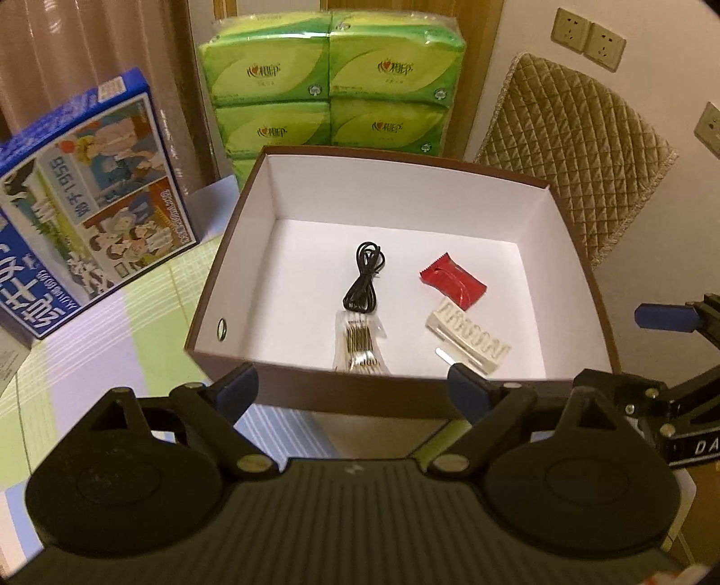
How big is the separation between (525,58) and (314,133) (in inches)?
23.59

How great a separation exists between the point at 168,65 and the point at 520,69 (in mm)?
1110

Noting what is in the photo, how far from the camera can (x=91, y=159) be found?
0.23 meters

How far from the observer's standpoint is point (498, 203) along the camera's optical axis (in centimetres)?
38.8

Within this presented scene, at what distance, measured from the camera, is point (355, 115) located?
0.34 metres

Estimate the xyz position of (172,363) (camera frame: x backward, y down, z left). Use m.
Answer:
(-0.321, 0.084, 0.197)

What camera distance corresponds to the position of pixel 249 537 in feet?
0.13

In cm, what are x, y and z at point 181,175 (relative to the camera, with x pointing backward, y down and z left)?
(-123.8, -47.2, 73.1)

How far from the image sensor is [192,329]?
8.55 inches

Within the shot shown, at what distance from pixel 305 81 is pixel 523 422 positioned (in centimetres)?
34.8

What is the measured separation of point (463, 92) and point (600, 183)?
40.8 cm

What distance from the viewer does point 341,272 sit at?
402 millimetres

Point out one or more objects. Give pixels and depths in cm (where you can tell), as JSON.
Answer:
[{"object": "white hair clip", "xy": [468, 341], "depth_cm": 30.9}, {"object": "red wrapped packet", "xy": [454, 280], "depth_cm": 37.0}, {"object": "blue milk carton box", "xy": [86, 207], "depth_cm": 26.2}, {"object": "coiled black cable", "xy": [365, 281]}, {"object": "quilted chair", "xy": [575, 158], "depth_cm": 59.5}]

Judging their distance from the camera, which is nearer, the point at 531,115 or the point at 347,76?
the point at 347,76

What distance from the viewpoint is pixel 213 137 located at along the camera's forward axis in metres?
1.19

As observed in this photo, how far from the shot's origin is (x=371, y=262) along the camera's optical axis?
1.270ft

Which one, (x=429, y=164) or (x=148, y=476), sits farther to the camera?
(x=429, y=164)

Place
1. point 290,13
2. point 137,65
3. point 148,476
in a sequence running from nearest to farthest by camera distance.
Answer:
point 148,476 < point 290,13 < point 137,65
